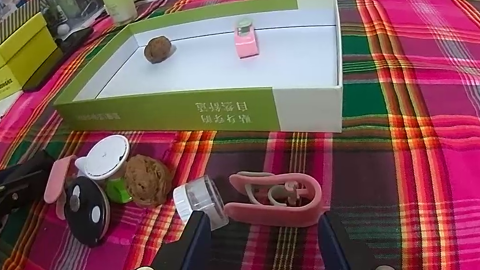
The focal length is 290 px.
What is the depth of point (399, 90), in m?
0.185
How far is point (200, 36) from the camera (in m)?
0.295
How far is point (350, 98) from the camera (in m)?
0.188
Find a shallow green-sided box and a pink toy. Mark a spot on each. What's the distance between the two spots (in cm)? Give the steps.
Shallow green-sided box: pixel (287, 87), depth ≈ 15.1 cm
Pink toy: pixel (275, 196), depth ≈ 13.9 cm
Gap across the image ≈ 5.7 cm
Depth gap = 15.1 - 13.9 = 1.2 cm
Straight-line distance = √(gap across the image² + depth gap²) = √(5.7² + 1.2²) = 5.8 cm
